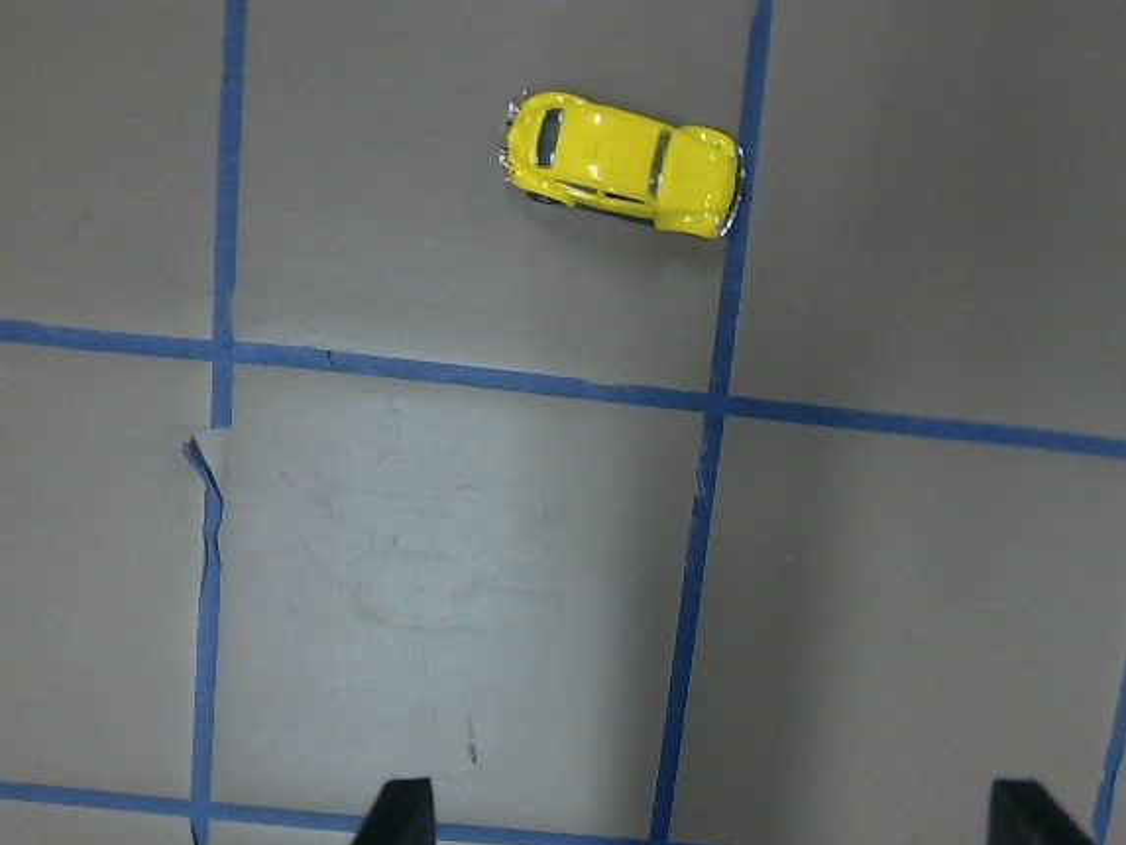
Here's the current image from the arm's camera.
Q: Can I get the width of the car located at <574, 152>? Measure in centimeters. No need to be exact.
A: 4 cm
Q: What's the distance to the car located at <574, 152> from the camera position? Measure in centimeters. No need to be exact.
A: 40 cm
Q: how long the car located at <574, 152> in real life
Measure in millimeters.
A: 112 mm
